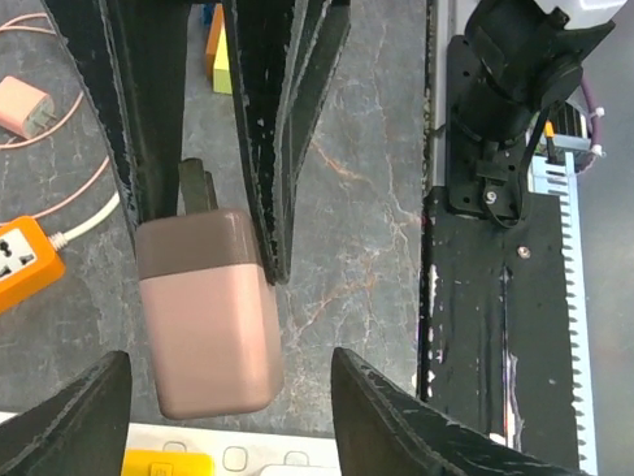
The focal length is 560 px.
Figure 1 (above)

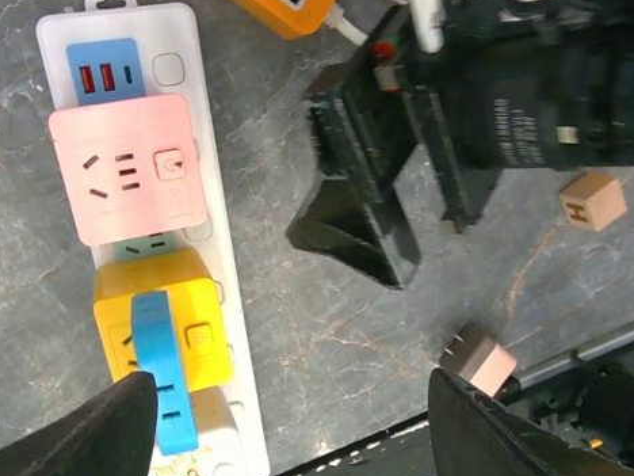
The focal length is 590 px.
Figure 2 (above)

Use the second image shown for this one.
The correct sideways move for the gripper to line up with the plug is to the left.
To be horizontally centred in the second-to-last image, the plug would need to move right.
